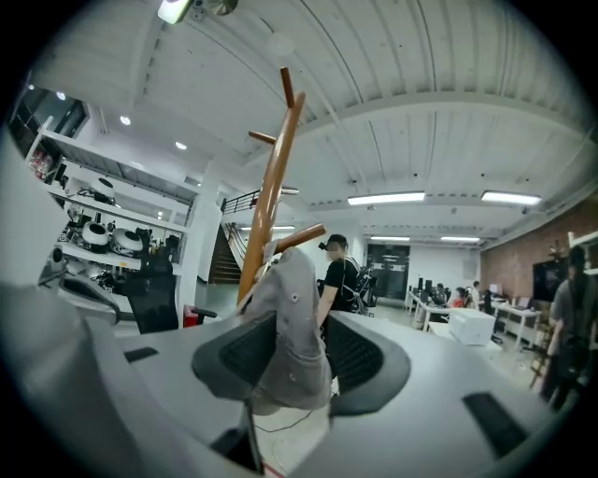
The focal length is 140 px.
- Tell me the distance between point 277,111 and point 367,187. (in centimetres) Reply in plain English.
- About 164 cm apart.
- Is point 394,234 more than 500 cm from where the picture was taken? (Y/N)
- N.
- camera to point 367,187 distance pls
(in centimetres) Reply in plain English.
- It's 203 cm away.
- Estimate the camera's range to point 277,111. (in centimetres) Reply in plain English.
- Point 277,111 sits about 124 cm away.
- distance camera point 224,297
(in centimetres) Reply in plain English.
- It's roughly 294 cm from the lens.
